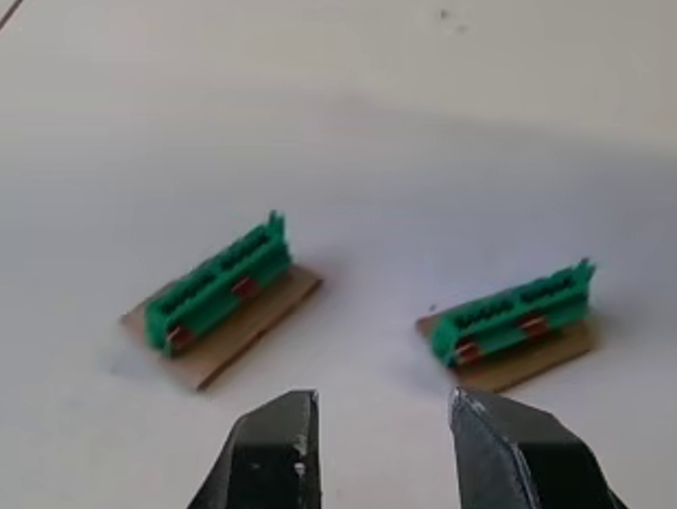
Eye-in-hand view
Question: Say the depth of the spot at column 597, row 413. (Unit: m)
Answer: 0.221 metres

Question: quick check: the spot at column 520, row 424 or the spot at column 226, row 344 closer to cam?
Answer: the spot at column 520, row 424

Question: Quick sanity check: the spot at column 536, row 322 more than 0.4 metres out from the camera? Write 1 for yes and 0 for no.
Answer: 0

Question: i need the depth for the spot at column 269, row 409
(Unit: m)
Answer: 0.085 metres

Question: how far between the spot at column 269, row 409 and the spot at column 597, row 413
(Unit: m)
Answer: 0.157 metres

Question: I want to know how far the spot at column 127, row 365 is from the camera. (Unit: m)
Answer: 0.217 metres

